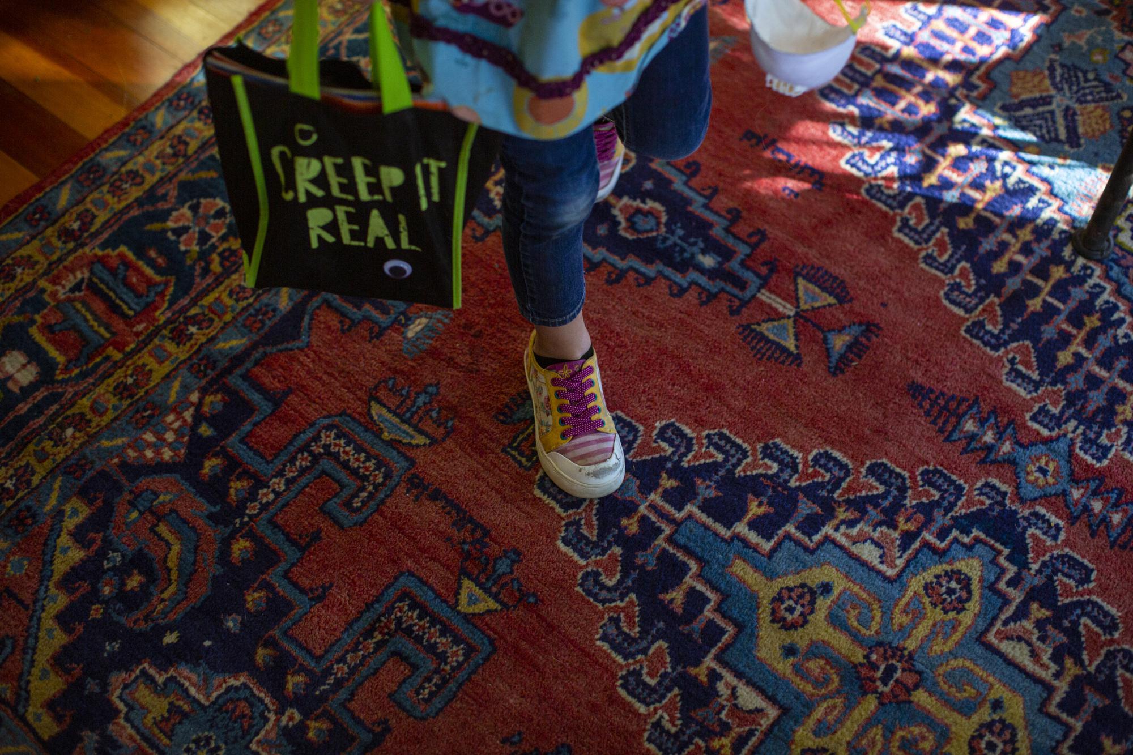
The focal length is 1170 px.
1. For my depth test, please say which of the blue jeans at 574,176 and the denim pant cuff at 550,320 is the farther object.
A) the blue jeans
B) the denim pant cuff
B) the denim pant cuff
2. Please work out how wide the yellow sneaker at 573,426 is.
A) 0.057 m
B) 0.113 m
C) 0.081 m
C) 0.081 m
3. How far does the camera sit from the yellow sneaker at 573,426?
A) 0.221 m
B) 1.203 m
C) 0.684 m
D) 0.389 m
B) 1.203 m
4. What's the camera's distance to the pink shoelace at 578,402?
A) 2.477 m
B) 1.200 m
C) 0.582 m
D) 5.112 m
B) 1.200 m
